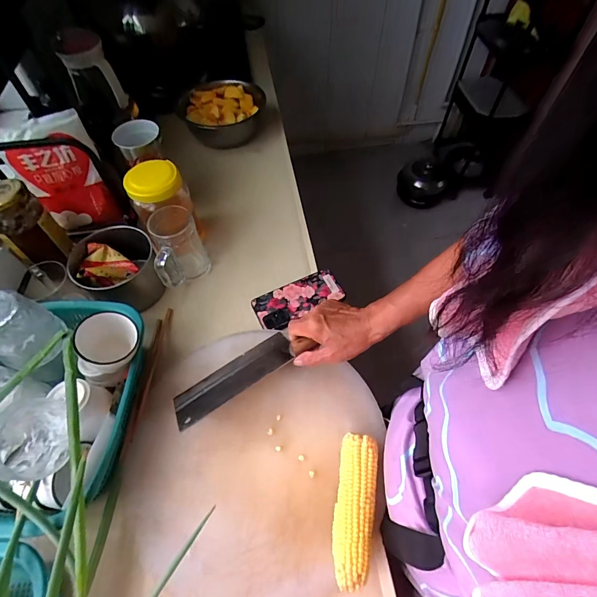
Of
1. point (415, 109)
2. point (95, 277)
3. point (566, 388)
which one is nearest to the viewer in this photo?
point (566, 388)

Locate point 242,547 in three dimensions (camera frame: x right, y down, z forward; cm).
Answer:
(-7.1, 31.6, 44.3)

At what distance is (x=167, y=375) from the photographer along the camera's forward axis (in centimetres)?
55.8

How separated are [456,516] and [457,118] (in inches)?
97.75

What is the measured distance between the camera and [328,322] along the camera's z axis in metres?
0.46

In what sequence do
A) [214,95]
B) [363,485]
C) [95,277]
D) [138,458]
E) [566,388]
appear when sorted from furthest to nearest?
[214,95] → [95,277] → [138,458] → [363,485] → [566,388]

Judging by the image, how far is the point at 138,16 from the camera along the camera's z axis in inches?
37.48

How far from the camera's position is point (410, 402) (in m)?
0.43

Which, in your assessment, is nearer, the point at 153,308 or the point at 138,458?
the point at 138,458

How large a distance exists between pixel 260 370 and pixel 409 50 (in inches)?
80.40

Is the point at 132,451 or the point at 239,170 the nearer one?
the point at 132,451

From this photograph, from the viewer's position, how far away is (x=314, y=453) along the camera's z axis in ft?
1.63

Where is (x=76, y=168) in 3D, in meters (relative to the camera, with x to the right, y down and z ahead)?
(-0.414, -0.241, 0.652)

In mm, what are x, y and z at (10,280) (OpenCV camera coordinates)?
(-493, -30, 599)

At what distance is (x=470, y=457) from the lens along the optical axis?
0.27 meters

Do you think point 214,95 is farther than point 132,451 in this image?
Yes

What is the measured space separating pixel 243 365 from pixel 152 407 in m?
0.15

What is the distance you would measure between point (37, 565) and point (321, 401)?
0.38 metres

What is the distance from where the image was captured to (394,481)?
0.39 metres

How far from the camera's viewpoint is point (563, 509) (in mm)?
191

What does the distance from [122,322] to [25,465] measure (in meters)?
0.20

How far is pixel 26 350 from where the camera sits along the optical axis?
1.538 ft

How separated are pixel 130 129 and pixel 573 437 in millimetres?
800
